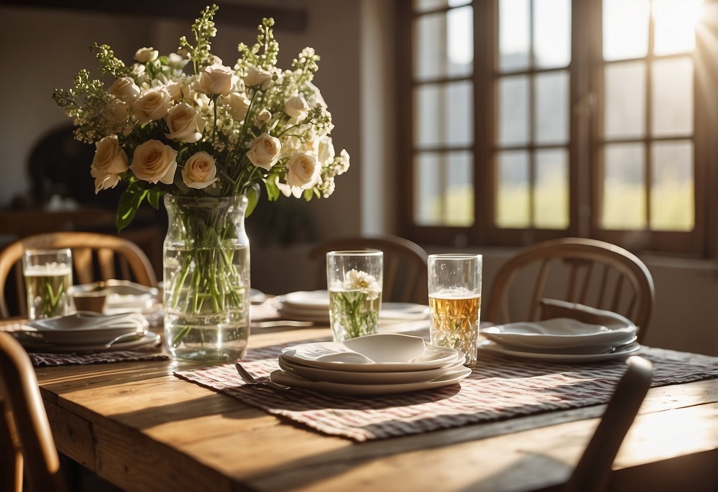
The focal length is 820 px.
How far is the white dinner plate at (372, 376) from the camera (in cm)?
112.5
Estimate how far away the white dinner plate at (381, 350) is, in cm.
121.6
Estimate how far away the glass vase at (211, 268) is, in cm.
139.7
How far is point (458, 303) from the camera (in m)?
1.32
